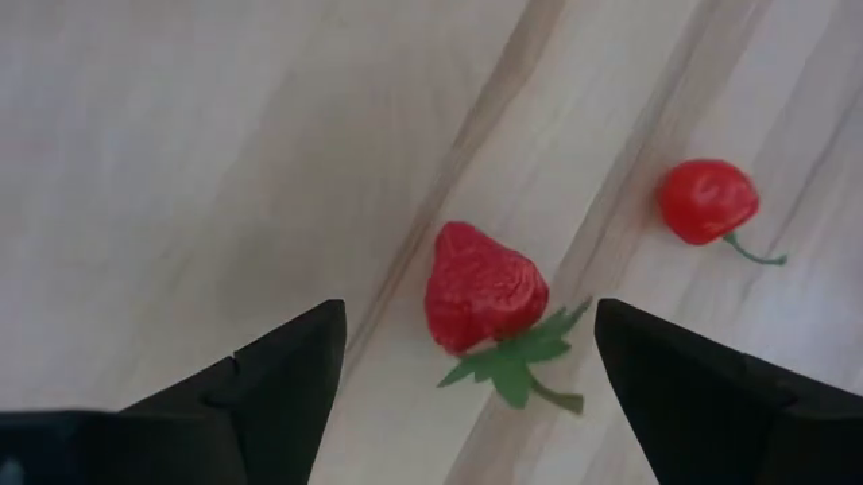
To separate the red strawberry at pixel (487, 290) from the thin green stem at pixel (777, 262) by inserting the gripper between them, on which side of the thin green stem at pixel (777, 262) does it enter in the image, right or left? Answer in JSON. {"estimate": "left"}
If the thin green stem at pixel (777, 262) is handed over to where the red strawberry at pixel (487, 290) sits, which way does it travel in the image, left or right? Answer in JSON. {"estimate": "left"}
